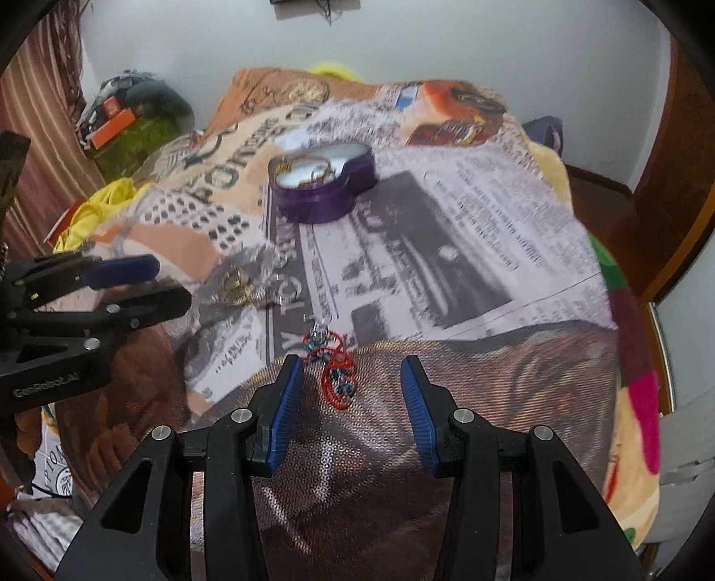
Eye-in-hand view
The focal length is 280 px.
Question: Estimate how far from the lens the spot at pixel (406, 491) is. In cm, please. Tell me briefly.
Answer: Maybe 9.3 cm.

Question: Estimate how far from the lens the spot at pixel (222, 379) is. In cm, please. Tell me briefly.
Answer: Maybe 12.8 cm.

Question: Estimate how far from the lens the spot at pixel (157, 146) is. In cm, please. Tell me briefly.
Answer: Maybe 117.3 cm.

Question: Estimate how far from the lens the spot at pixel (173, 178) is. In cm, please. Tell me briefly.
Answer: Maybe 27.3 cm.

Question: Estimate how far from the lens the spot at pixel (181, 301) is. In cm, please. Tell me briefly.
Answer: Maybe 13.1 cm.

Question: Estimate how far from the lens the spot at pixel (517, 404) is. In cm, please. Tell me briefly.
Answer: Maybe 10.6 cm.

